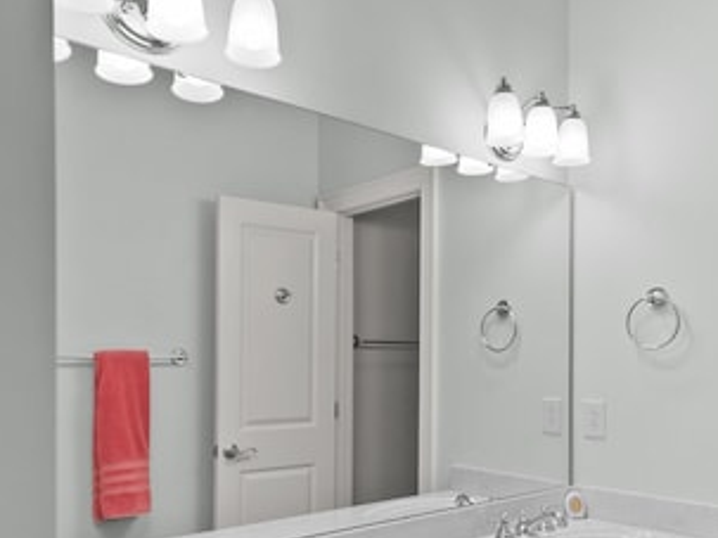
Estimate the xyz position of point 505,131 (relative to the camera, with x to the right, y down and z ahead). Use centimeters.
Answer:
(42, -38, 214)

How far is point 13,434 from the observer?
0.64 m

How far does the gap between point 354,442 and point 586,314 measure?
3.20 feet

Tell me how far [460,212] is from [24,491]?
5.41ft

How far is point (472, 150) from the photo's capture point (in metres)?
2.15

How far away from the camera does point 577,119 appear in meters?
2.30

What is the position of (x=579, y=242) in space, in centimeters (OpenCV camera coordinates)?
(71, -8, 240)

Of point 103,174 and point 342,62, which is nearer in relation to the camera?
point 103,174

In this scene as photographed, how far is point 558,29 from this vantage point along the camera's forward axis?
2.48 m

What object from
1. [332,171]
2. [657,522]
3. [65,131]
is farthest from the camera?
[657,522]

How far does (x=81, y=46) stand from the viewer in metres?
1.41

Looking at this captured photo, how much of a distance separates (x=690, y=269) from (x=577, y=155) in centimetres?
47

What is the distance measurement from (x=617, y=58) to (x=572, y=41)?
19 centimetres

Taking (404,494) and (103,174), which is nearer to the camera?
(103,174)

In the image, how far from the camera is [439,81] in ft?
6.84

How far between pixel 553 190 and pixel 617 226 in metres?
0.24

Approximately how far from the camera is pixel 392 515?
1824mm

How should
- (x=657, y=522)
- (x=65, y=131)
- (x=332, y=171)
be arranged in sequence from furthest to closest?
(x=657, y=522) > (x=332, y=171) > (x=65, y=131)

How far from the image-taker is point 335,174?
70.0 inches

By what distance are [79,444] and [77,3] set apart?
78 cm

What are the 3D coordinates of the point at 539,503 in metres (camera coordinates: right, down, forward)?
(0.55, 0.72, 2.21)

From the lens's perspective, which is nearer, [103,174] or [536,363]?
[103,174]

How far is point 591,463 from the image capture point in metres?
2.28
